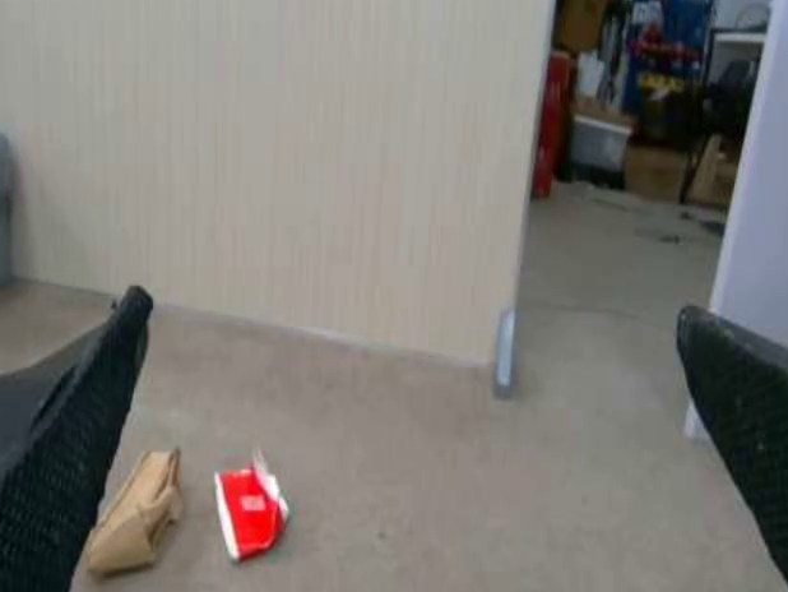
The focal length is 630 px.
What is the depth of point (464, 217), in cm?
141.4
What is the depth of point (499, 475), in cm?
110.4
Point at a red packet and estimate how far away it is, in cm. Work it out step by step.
Pixel: (250, 500)
Opposite edges: (219, 516), (281, 493)
Apparent size = sqrt((281 - 219)**2 + (516 - 493)**2) = 66 px
Physical size ~ 9.1 cm
Depth = focal length * physical size / apparent size = 630 * 9.1 / 66 = 86.9 cm
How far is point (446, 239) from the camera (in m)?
1.431
